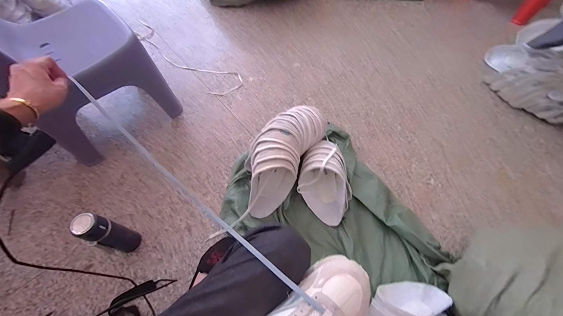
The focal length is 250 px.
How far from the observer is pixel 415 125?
42.33 inches

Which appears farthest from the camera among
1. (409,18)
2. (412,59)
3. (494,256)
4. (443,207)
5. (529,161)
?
(409,18)

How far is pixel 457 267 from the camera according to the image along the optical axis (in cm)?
74.3

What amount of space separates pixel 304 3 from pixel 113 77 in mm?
1112

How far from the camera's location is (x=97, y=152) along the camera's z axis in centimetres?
91.5

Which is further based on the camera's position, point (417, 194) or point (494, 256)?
point (417, 194)

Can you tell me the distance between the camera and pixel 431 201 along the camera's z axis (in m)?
0.914

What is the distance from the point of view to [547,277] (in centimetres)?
58.2

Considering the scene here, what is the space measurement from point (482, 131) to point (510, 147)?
4.47 inches

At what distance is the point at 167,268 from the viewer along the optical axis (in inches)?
30.51

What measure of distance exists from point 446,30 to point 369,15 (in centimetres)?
42.2

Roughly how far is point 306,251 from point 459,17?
1.722 meters

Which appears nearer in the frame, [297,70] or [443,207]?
[443,207]

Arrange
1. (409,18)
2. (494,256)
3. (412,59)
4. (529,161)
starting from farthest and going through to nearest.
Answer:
(409,18) > (412,59) > (529,161) > (494,256)

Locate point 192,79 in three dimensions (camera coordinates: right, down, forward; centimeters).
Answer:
(-39.7, -35.3, 113.1)

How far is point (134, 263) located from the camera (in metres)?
0.775

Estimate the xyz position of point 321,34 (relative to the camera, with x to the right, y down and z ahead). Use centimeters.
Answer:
(20.5, -63.5, 129.6)

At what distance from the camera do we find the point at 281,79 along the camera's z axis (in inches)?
45.70

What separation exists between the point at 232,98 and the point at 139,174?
1.540ft

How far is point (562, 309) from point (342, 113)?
824 millimetres

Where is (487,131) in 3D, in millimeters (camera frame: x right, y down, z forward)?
(862, -110, 1062)

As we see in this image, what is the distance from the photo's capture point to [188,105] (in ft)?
3.471

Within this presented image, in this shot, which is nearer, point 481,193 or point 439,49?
point 481,193
